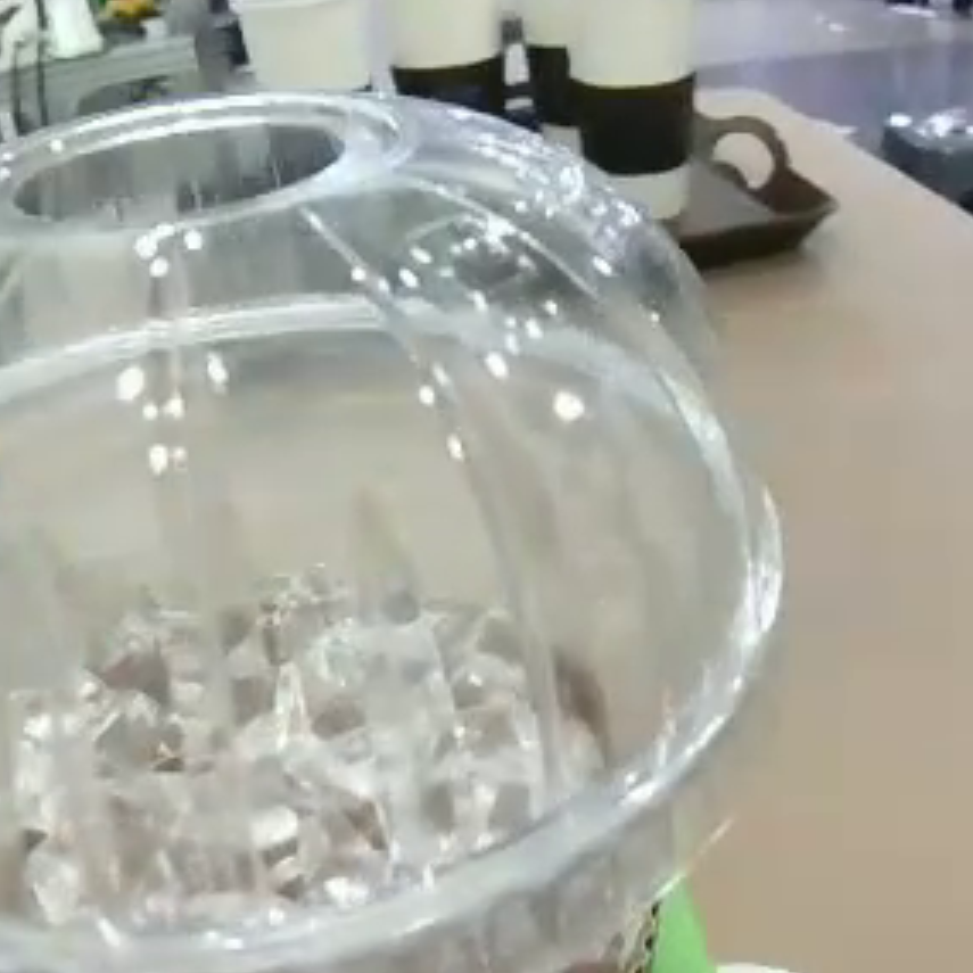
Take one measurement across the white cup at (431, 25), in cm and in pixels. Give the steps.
Physical size ≈ 7.6 cm
Edges: (382, 27), (498, 23)
Size in pixels = sqrt((498 - 382)^2 + (27 - 23)^2) = 116 px
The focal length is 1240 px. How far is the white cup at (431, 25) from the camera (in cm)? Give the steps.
Depth = focal length * physical size / size in pixels = 1240 * 7.6 / 116 = 81.2 cm
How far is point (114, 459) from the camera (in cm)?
9.6
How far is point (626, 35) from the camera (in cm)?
67.5
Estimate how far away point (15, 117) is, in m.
2.220
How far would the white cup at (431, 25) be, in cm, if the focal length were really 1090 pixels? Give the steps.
Depth = focal length * physical size / size in pixels = 1090 * 7.6 / 116 = 71.4 cm
